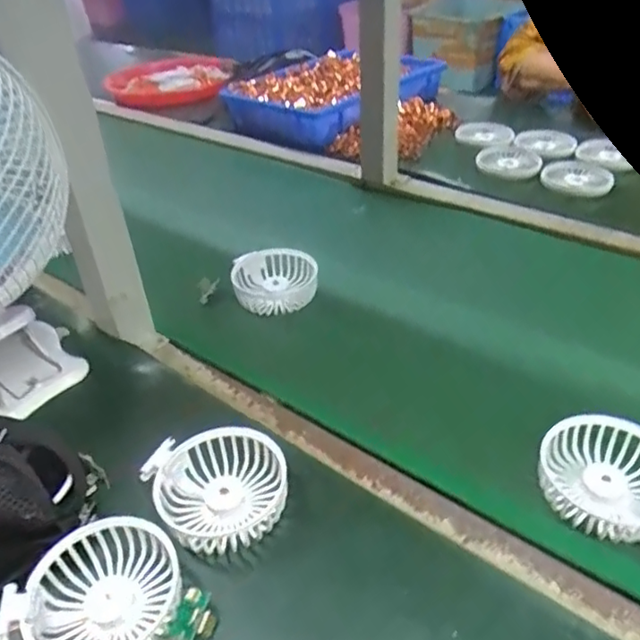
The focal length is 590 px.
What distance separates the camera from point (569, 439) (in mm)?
433

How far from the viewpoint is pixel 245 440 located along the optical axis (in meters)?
0.432

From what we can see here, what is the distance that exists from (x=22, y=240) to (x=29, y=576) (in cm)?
21.6

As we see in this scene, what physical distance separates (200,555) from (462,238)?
1.604 ft

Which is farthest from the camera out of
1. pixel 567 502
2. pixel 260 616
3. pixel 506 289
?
pixel 506 289

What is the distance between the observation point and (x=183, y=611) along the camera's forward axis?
35.5 centimetres

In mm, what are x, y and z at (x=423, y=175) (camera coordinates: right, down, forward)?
(146, -203, 834)

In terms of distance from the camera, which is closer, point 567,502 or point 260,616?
point 260,616

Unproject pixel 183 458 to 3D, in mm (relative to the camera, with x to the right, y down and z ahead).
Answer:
(-98, 100, 424)

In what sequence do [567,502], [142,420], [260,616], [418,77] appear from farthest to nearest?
[418,77] → [142,420] → [567,502] → [260,616]

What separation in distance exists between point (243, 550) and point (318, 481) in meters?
0.071

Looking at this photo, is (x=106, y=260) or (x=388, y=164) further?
(x=388, y=164)

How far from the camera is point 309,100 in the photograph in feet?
3.259

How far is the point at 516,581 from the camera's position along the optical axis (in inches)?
14.09

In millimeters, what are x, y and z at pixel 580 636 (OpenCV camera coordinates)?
(147, 179, 335)

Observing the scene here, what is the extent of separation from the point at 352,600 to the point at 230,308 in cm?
33.2

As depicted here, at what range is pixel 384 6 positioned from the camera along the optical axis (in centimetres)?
69.1

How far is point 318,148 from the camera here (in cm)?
91.6

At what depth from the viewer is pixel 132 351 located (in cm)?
53.3

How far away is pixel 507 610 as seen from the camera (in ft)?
1.138

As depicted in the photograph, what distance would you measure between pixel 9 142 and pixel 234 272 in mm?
268

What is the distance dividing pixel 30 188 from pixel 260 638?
1.086ft
